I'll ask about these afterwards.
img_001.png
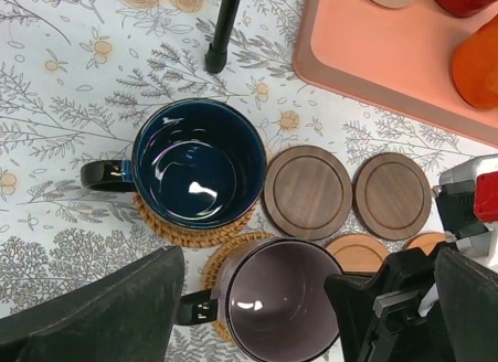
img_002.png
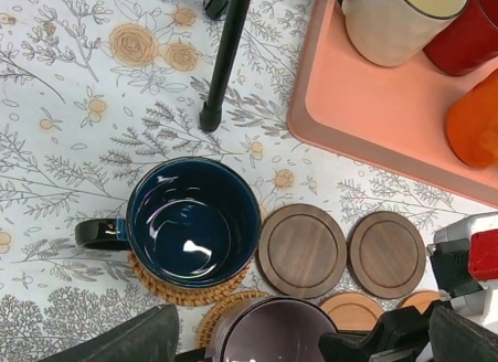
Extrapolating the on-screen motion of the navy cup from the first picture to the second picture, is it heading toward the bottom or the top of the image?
the bottom
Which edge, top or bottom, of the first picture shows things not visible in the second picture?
bottom
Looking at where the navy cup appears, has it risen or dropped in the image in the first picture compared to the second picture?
risen
